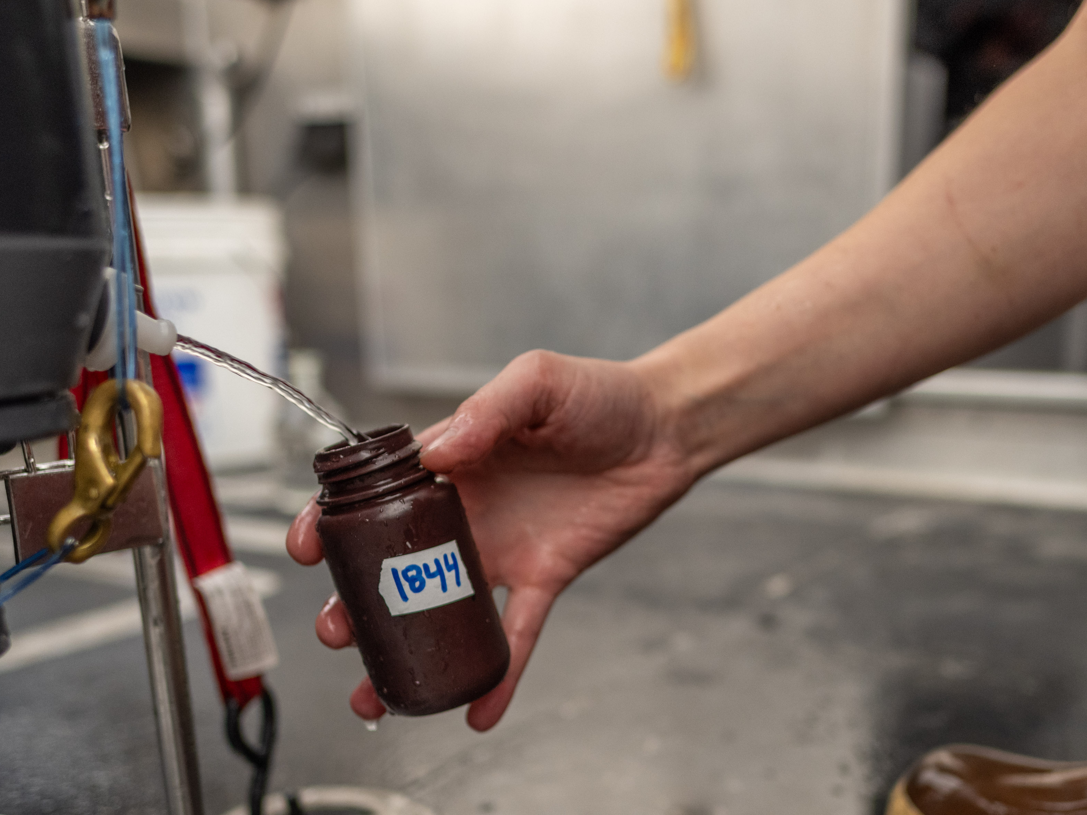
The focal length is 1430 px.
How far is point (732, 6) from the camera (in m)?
1.84
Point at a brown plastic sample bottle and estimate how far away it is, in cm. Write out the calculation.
Pixel: (407, 574)
Edges: (360, 442), (457, 706)
Size in the image = sqrt((457 - 360)^2 + (706 - 442)^2) = 281 px
True size ≈ 9.7 cm
Depth = focal length * true size / size in the image = 1430 * 9.7 / 281 = 49.4 cm
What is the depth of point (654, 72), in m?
1.95
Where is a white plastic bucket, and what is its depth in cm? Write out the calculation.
Pixel: (221, 312)
Edges: (203, 196), (248, 467)
Size in the image = sqrt((248 - 203)^2 + (467 - 196)^2) = 275 px
True size ≈ 37.6 cm
Depth = focal length * true size / size in the image = 1430 * 37.6 / 275 = 195.5 cm
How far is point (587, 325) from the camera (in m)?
2.10
